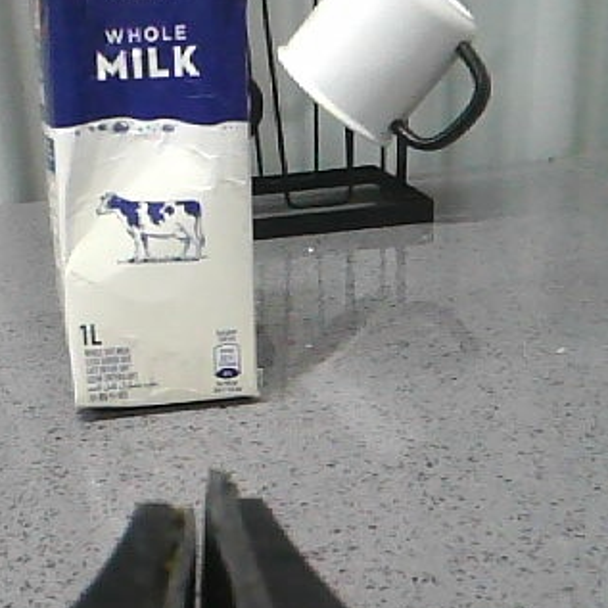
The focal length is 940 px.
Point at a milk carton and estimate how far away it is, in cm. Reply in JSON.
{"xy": [142, 4], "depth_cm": 32.0}
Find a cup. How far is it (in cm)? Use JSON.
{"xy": [384, 33], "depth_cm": 53.7}
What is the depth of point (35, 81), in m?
0.734
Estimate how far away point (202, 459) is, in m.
0.333
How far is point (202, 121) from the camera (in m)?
0.333
